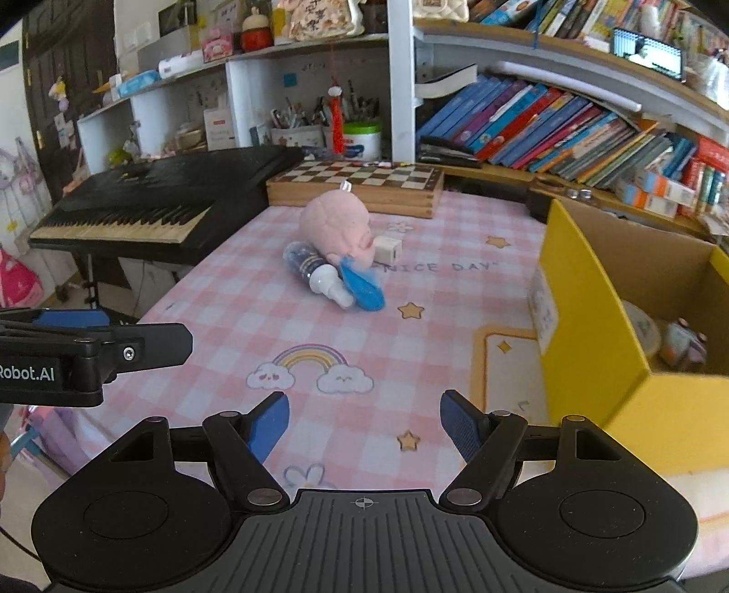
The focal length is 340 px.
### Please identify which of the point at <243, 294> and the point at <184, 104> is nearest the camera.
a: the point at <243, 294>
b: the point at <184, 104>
a

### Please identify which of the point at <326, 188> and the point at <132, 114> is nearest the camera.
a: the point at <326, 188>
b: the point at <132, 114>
a

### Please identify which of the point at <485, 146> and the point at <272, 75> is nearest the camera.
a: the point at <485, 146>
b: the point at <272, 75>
a

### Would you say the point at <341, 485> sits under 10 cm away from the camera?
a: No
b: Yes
a

